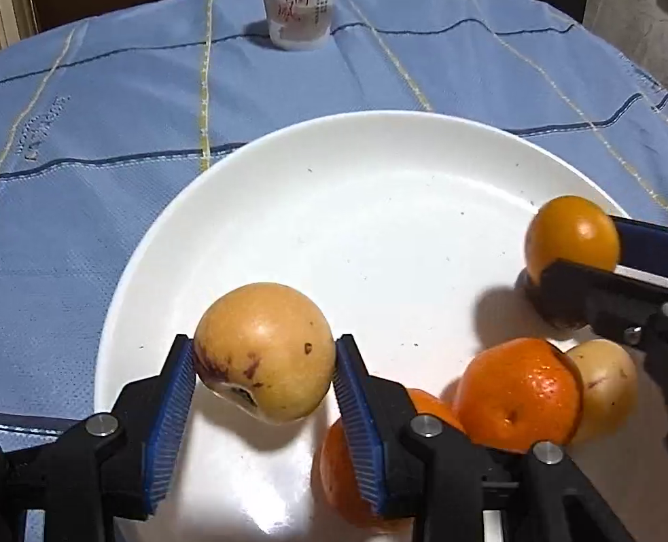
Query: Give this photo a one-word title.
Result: Fruit
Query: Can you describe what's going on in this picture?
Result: Black gripper jaws with blue ridged pads are around a yellowish fruit with brown marks, above a round white plate. Orange citrus fruits and a smaller pale yellow fruit are also on the plate, and another dark gripper at the right is by a small orange fruit. The plate sits on a blue cloth with dark and yellow lines.
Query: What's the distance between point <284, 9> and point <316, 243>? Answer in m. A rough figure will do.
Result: 0.22m
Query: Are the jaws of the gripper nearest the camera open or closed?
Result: They are partly open, with a yellowish fruit between them.
